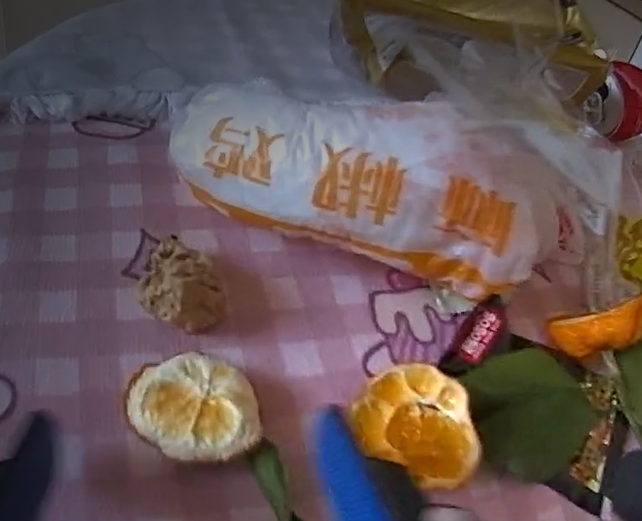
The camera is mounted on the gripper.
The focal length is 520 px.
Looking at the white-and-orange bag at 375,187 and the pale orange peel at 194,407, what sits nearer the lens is the pale orange peel.
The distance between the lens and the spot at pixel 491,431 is 153 millimeters.
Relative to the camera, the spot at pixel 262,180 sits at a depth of 155 millimeters.
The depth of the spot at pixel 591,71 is 218 millimeters.
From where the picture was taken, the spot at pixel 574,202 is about 156 millimeters away.
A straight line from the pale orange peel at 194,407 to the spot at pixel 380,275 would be 90 millimeters long.
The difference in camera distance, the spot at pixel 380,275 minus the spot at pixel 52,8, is -427 millimeters.
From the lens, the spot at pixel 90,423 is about 124 millimeters away.
